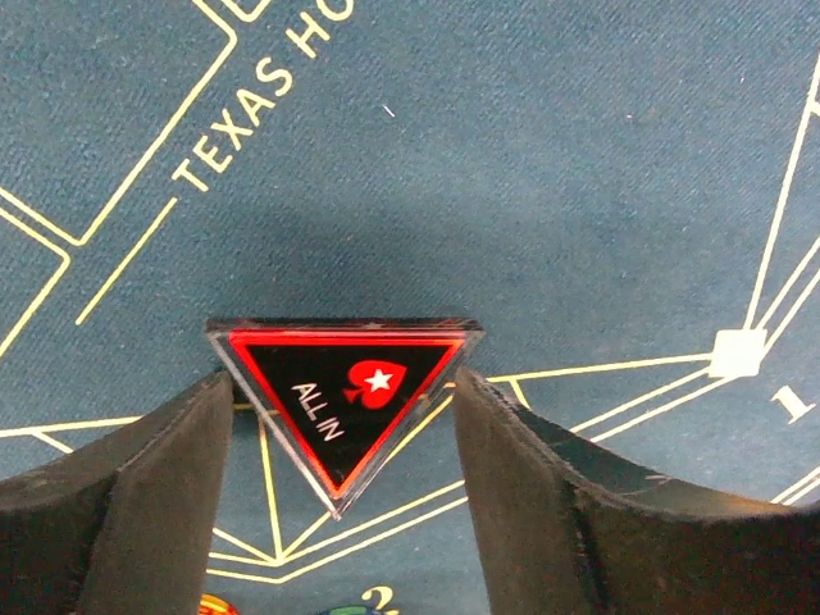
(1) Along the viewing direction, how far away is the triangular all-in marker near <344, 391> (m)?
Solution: About 0.15m.
